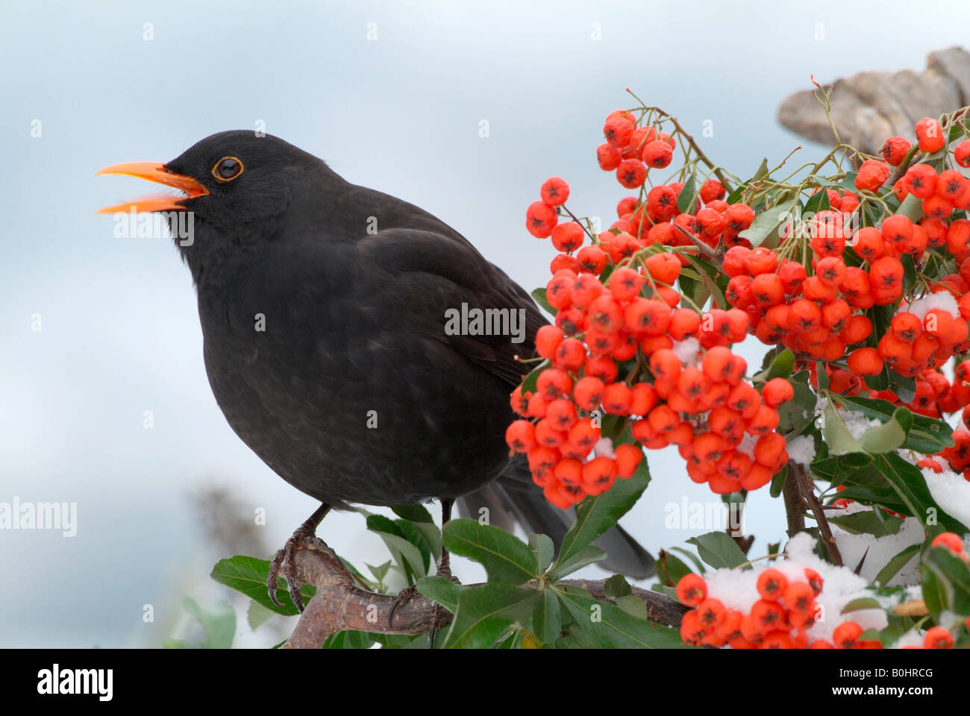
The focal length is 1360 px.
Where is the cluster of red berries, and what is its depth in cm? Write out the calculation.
Pixel: (652, 399)
Endpoints: (530, 206), (748, 489)
Size in the image = sqrt((748 - 530)**2 + (489 - 206)**2) = 357 px
Actual size ~ 10.0 cm
Depth = focal length * actual size / size in the image = 1360 * 10.0 / 357 = 38.1 cm
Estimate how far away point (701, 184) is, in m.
0.45
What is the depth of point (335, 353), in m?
0.53
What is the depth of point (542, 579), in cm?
43.5
